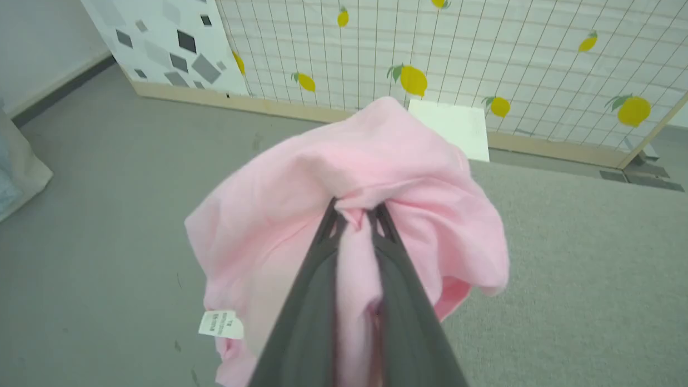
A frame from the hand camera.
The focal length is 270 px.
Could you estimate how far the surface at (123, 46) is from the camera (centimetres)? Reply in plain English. The surface at (123, 46) sits 88.4 cm from the camera.
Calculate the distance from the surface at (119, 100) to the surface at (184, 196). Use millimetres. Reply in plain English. distance from the surface at (119, 100) to the surface at (184, 196) is roughly 666 mm
